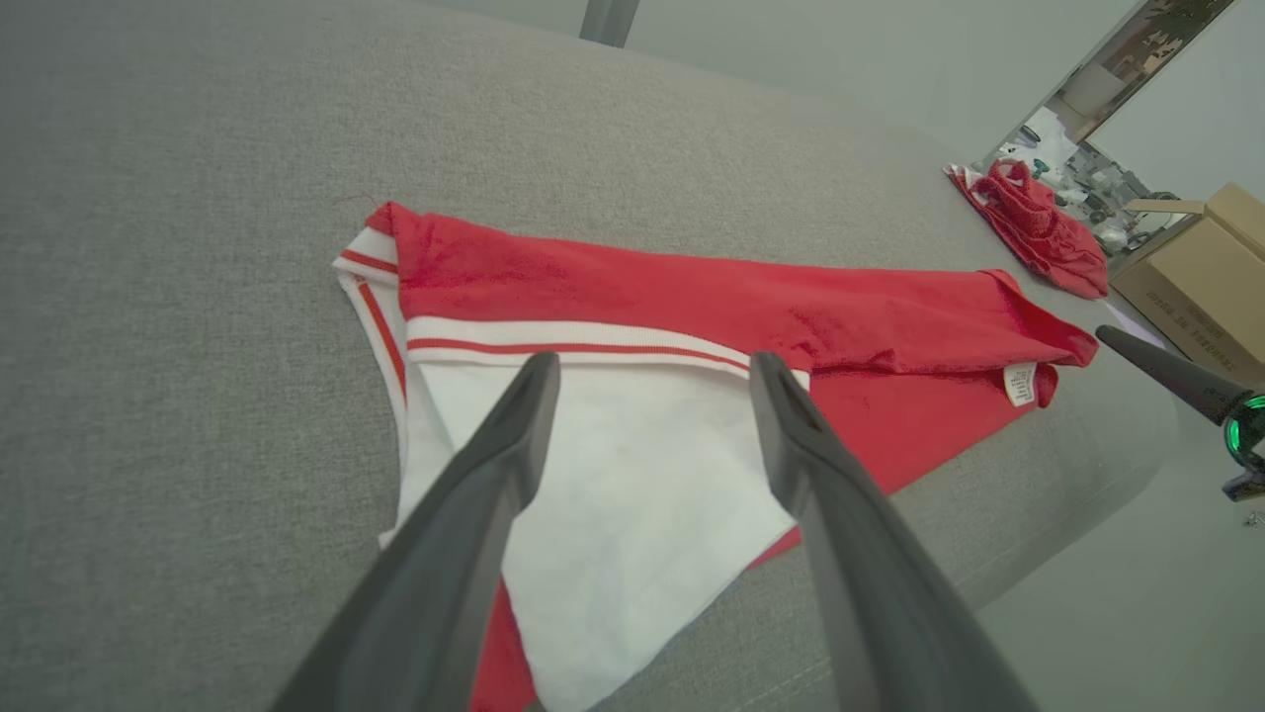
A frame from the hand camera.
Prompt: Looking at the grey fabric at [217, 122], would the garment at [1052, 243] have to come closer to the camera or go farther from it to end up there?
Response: closer

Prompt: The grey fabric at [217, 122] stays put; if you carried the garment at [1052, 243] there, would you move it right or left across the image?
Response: left

